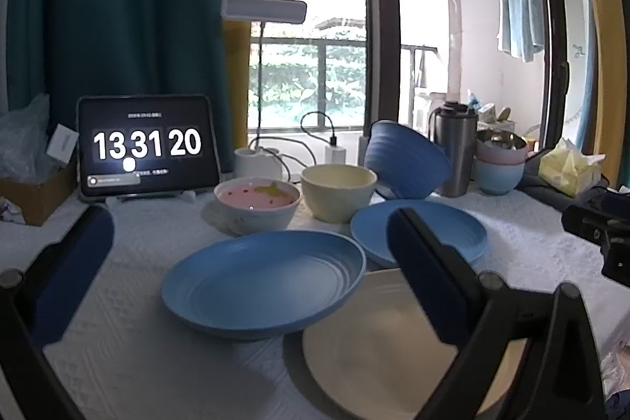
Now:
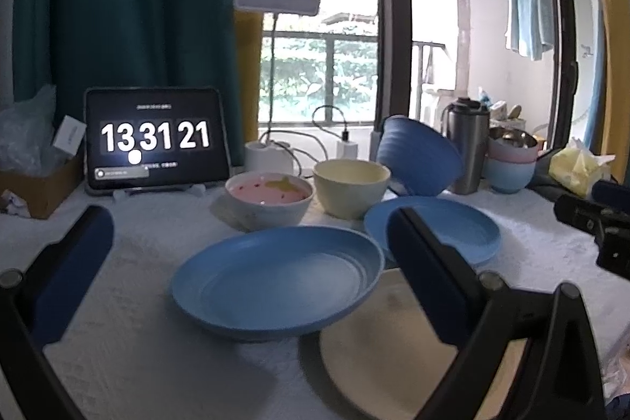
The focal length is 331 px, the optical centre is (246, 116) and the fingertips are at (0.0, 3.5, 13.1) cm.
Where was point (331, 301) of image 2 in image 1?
[315, 302]
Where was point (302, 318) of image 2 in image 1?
[287, 318]
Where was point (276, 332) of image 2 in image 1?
[262, 332]
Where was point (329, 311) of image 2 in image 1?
[312, 311]
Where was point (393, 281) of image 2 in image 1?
[384, 281]
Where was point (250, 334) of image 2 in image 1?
[237, 333]
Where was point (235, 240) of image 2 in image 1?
[225, 244]
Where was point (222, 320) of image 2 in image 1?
[211, 320]
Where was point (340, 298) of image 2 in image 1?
[323, 299]
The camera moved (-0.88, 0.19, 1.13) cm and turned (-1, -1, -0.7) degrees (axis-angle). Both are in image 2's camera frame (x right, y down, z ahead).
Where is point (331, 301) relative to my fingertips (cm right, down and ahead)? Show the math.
Same point in image 1: (315, 302)
Lens distortion: too large to triangulate
Depth ≈ 25.4 cm
Right of the camera ≈ 7.5 cm
Down from the camera ≈ 16.5 cm
Offset = (right, down, depth) - fingertips = (7.5, 16.5, 25.4) - (0.0, 3.5, 13.1) = (7.5, 13.0, 12.3) cm
Would closing now pinch that exact spot? no
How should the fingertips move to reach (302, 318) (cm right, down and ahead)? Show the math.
Same point in image 1: (287, 318)
Lens distortion: too large to triangulate
Depth ≈ 24.4 cm
Right of the camera ≈ 4.8 cm
Down from the camera ≈ 17.4 cm
Offset = (right, down, depth) - fingertips = (4.8, 17.4, 24.4) - (0.0, 3.5, 13.1) = (4.8, 13.9, 11.3) cm
Would closing now pinch that exact spot? no
